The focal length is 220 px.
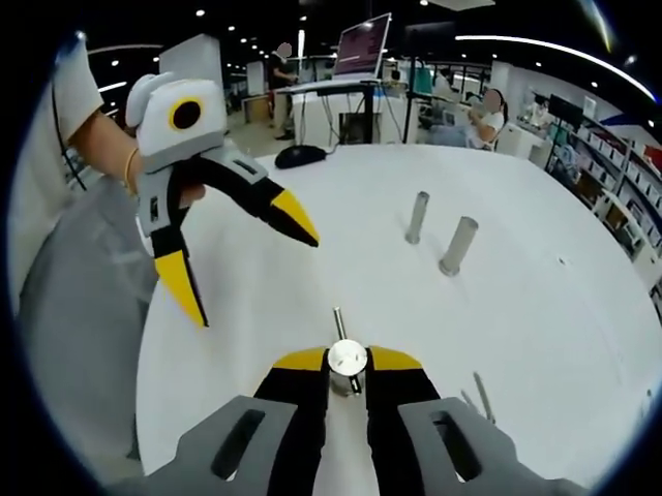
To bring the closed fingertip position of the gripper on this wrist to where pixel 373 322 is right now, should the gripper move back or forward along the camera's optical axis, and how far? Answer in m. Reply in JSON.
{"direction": "forward", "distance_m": 0.055}

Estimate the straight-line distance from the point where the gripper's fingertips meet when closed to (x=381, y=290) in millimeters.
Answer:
90

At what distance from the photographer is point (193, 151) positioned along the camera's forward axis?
0.439 feet

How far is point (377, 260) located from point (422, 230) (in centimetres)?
8.5

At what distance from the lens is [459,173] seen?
41.8 cm

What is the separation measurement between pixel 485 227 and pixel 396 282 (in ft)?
0.61

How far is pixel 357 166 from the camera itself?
41.5 centimetres

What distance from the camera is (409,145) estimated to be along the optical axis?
0.54m

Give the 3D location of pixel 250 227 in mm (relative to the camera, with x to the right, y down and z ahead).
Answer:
(-123, -32, 276)

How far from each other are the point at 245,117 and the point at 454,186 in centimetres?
520.8

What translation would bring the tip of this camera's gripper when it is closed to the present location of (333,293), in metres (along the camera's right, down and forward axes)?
(-0.012, -0.022, 0.078)

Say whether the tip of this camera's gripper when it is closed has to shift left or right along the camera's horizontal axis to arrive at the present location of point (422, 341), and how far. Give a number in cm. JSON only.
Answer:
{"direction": "right", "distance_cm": 6.4}

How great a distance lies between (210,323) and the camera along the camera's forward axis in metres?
0.17

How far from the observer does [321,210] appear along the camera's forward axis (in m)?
0.30

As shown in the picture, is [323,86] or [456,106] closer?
[323,86]

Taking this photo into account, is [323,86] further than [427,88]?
No

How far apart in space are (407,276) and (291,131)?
3753mm

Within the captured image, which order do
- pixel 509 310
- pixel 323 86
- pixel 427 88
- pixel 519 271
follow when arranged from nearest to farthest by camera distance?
pixel 509 310 < pixel 519 271 < pixel 323 86 < pixel 427 88

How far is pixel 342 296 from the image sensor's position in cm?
20.1

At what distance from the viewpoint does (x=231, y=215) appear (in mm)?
300

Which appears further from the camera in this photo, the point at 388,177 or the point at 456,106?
the point at 456,106

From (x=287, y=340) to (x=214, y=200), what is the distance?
296 mm

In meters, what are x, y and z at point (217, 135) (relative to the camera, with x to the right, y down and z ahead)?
(-0.104, -0.097, 0.142)

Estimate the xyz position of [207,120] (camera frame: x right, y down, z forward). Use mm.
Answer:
(-103, -100, 121)

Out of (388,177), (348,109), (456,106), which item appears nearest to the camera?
(388,177)

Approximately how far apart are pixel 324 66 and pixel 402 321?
5463mm

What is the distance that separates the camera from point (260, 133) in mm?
3494
